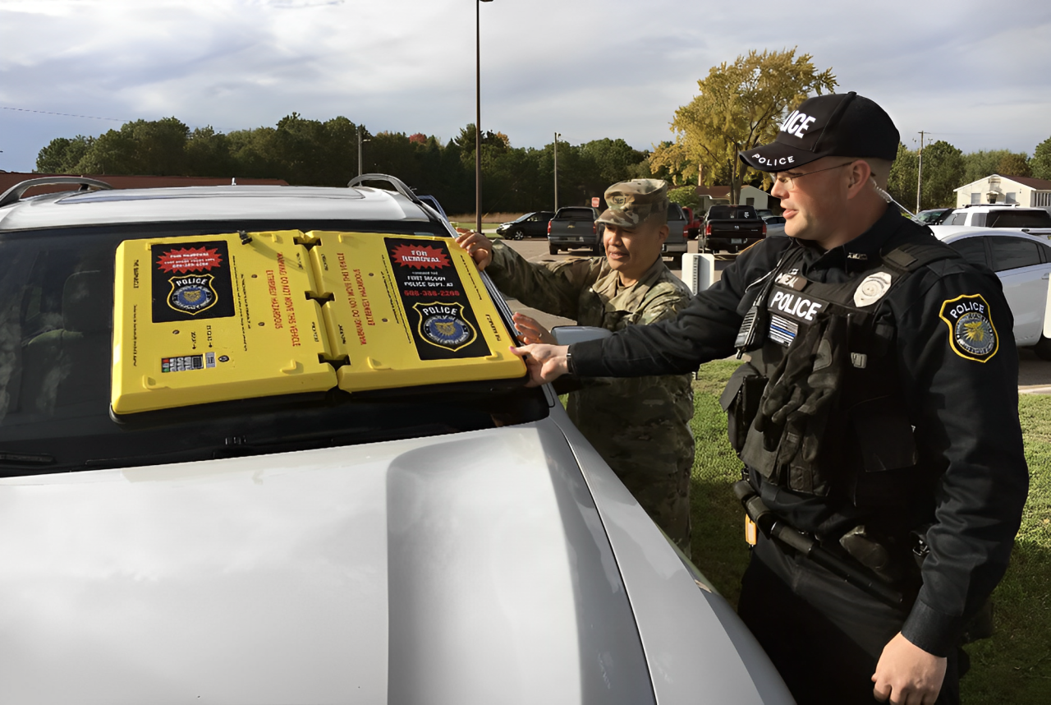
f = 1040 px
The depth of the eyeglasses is 1.92 m.
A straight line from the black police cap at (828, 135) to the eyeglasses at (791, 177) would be 0.10 m long.
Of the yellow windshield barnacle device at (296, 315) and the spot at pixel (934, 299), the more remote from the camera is the yellow windshield barnacle device at (296, 315).
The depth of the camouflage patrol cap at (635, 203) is 2.67 m.
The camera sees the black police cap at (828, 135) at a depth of 1.86 m.
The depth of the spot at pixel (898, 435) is 1.77 m.
